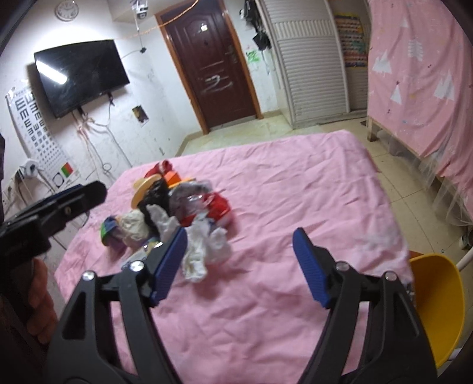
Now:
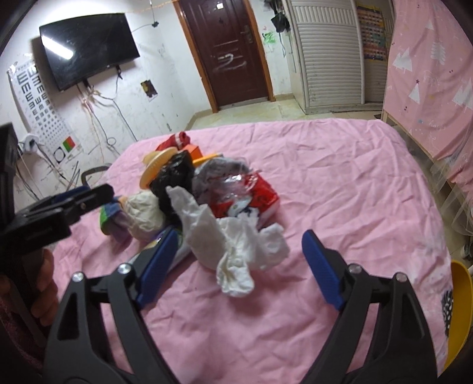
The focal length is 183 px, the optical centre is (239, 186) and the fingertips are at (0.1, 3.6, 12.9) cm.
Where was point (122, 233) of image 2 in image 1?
[119, 243]
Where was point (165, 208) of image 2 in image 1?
[148, 222]
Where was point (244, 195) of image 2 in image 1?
[203, 209]
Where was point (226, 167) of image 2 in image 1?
[190, 189]
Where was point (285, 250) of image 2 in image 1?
[227, 247]
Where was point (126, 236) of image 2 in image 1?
[122, 246]
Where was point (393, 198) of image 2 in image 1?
[337, 202]
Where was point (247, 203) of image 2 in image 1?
[205, 215]
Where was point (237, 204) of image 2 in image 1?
[198, 216]
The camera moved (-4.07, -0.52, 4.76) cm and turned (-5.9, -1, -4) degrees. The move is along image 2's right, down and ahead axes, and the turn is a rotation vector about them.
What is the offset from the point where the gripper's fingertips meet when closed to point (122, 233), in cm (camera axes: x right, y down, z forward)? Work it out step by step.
Same point in image 1: (119, 243)
Lens distortion: too large to triangulate
Depth by eye ≈ 18.0 cm
Right of the camera ≈ -14.0 cm
Down from the camera ≈ 5.6 cm
Offset = (right, down, depth) - fingertips = (-14.0, 5.6, 18.0) - (0.1, 3.6, 12.9) = (-14.1, 2.0, 5.1) cm
Between the fingers? no
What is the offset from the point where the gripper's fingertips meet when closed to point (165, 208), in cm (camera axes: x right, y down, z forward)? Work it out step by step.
Same point in image 1: (148, 222)
Lens distortion: too large to triangulate
Depth by eye ≈ 16.7 cm
Right of the camera ≈ -7.3 cm
Down from the camera ≈ 2.2 cm
Offset = (right, down, depth) - fingertips = (-7.3, 2.2, 16.7) - (0.1, 3.6, 12.9) = (-7.4, -1.4, 3.8) cm
Between the fingers? no
